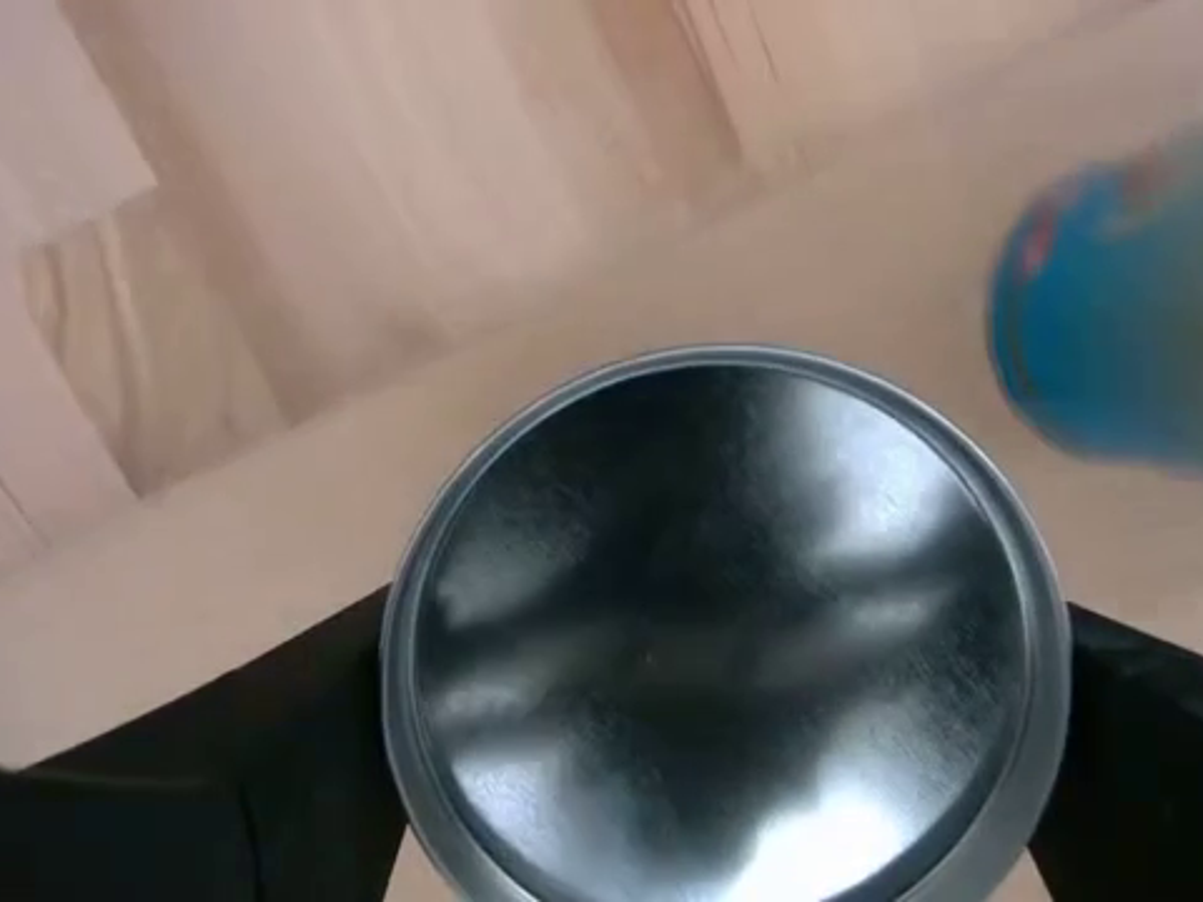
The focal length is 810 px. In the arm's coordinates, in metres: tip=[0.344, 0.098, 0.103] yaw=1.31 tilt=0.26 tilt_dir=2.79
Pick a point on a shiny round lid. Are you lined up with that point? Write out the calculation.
Shiny round lid: pixel (728, 672)
Where the gripper would land: (709, 595)
Gap right in the picture ≈ -0.001 m
Gap up in the picture ≈ -0.002 m
Picture right, in the arm's axes = (cos(yaw), sin(yaw)) = (cos(1.31), sin(1.31)) = (0.258, 0.966)
Picture up, in the arm's axes = (-sin(yaw), cos(yaw)) = (-0.966, 0.258)
Move = gap right * picture right + gap up * picture up = -0.001 * (0.258, 0.966) + (-0.002) * (-0.966, 0.258) = (0.002, -0.001) m
Target = tip + move = (0.344, 0.098) + (0.002, -0.001) = (0.346, 0.097) m
Length of the move = sqrt(0.002^2 + (-0.001)^2) = 0.002 m
Lined up (within 0.02 m)? 0.002 < 0.02, so yes
